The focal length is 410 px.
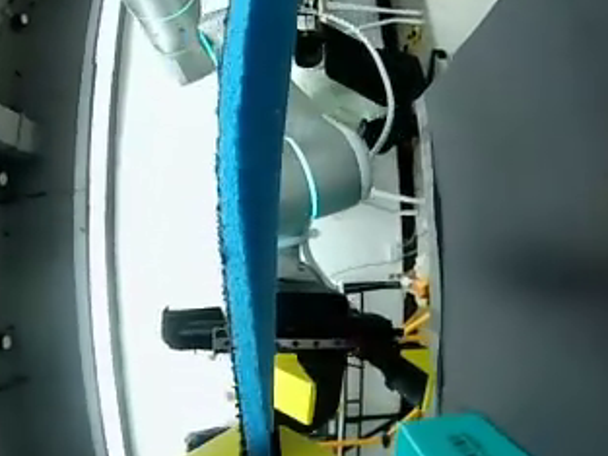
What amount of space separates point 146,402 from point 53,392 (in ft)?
2.703

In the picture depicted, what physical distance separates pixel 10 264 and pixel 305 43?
278.4 cm

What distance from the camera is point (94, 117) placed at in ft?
9.438

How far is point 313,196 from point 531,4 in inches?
16.85

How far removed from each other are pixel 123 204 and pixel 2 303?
133.3 centimetres

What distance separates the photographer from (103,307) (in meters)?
2.832

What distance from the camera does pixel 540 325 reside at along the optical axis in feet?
1.622

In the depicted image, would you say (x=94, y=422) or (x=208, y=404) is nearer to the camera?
(x=94, y=422)

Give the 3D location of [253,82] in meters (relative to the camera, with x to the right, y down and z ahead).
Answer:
(-0.008, -0.023, 0.062)

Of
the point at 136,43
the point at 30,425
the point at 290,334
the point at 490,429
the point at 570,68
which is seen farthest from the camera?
the point at 136,43

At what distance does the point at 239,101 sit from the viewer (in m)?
0.063

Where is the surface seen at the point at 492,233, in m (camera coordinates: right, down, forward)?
(0.323, 0.003, 0.651)

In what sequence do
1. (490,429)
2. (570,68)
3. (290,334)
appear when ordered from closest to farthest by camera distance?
(290,334) → (570,68) → (490,429)

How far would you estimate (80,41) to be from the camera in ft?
9.589

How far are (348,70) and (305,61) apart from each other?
227 mm

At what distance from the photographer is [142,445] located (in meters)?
3.070

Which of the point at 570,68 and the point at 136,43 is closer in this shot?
the point at 570,68

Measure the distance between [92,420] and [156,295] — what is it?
3.823 ft

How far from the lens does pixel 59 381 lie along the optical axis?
2714 mm

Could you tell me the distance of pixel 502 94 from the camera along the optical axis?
580 millimetres

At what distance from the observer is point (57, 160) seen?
284.6cm

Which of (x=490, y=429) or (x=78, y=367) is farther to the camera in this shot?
(x=78, y=367)

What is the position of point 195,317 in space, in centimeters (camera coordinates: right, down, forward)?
(-61.9, 50.7, 224.5)
